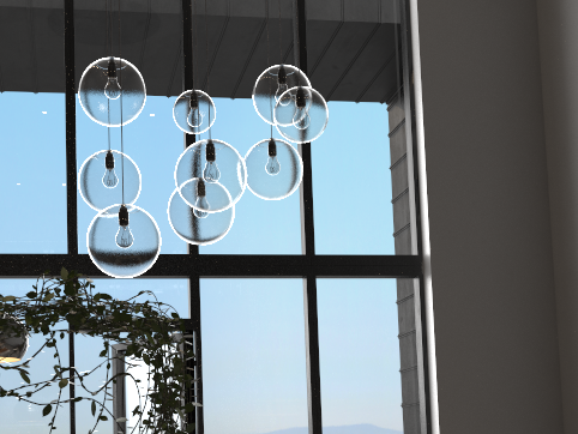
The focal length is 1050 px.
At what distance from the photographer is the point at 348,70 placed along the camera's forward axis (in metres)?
8.23

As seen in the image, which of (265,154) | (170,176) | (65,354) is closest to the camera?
(265,154)

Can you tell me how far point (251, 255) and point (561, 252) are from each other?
227cm

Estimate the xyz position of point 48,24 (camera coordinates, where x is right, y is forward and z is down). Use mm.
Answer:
(-1750, 7821, -1383)

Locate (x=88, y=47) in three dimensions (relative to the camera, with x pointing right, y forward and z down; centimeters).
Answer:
(-147, 784, -122)

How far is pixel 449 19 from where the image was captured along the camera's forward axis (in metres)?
8.21

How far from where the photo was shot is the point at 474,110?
26.5 feet

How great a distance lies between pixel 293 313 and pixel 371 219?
944mm

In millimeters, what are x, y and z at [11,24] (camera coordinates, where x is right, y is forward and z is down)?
(-2007, 7761, -1375)

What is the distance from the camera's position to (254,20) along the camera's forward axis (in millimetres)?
8172

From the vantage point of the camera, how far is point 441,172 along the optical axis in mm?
7902

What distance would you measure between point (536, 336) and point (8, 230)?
153 inches

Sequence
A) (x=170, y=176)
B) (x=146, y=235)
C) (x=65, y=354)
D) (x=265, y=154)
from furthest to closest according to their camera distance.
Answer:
(x=170, y=176), (x=65, y=354), (x=265, y=154), (x=146, y=235)

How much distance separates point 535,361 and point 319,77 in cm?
267

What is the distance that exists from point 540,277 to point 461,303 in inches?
25.9

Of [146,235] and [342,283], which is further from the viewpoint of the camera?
[342,283]

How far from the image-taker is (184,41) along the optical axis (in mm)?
7900

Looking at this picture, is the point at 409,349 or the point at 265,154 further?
the point at 409,349

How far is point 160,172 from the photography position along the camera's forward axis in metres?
7.73

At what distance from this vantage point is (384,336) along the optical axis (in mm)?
7789

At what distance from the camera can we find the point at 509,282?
25.6ft

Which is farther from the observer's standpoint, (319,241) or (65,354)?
(319,241)

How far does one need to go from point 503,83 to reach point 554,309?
5.75ft
